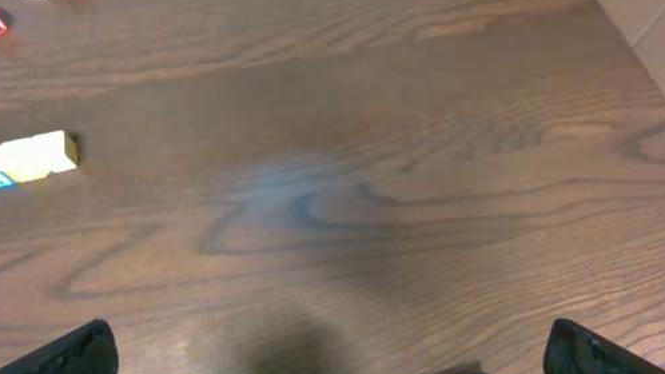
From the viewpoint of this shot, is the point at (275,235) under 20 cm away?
Nope.
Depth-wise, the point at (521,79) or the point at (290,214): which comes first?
Closer: the point at (290,214)
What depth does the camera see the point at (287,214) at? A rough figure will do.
Maybe 44 cm.
